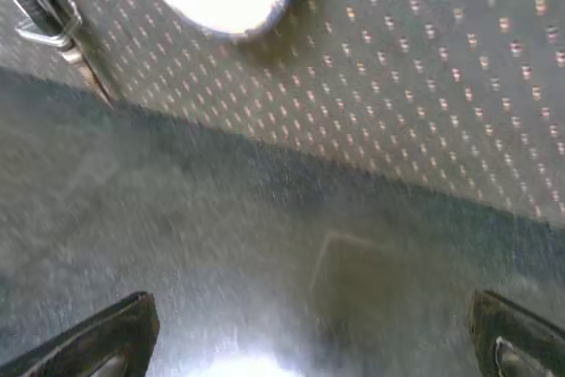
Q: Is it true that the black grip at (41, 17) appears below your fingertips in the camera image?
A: No.
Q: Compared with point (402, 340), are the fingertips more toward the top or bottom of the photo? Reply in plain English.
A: The fingertips are nearer the top of the photo than point (402, 340).
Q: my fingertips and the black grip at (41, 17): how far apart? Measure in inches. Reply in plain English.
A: The straight-line distance between the gripper tips and the black grip at (41, 17) is 13.7in.
